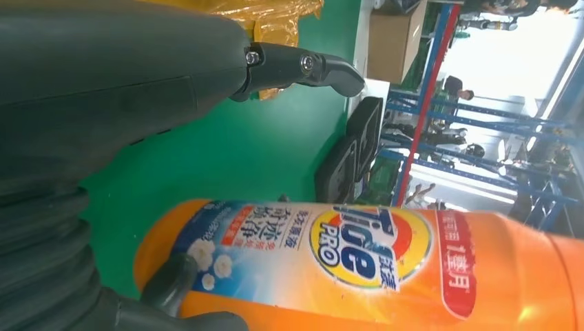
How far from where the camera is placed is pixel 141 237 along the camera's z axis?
0.33 m
